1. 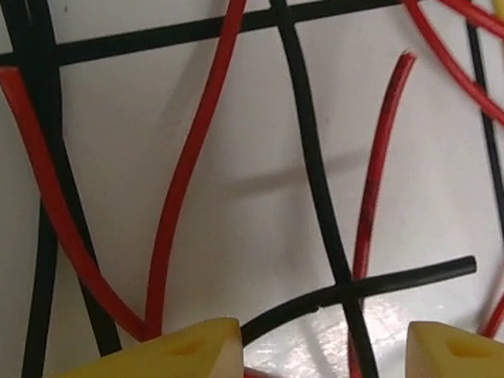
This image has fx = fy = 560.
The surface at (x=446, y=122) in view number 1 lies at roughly 5.2 in from the camera.
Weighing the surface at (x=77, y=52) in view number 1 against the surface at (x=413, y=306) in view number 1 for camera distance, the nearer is the surface at (x=77, y=52) in view number 1.
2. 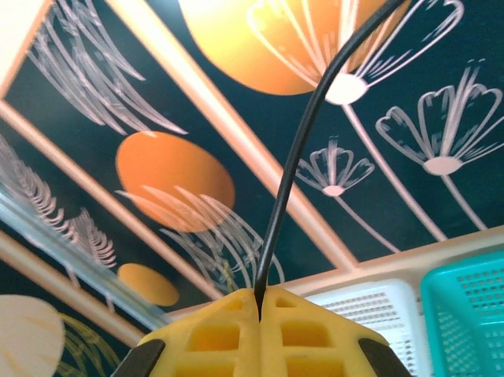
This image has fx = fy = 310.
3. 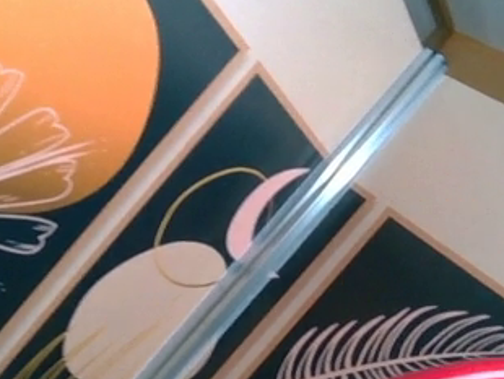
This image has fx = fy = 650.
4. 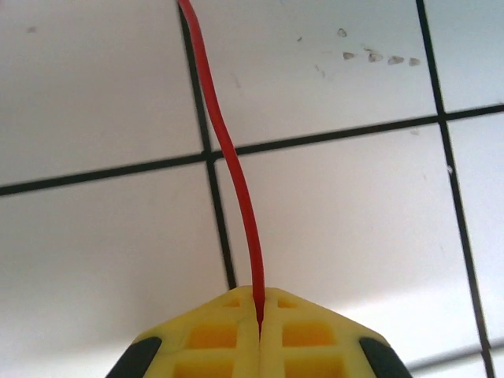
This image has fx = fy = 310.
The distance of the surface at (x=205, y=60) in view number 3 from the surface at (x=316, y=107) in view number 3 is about 8.1 in.
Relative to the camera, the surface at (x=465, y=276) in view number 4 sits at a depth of 5.1 in.
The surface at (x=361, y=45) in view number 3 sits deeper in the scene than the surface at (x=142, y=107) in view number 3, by 6.6 in.
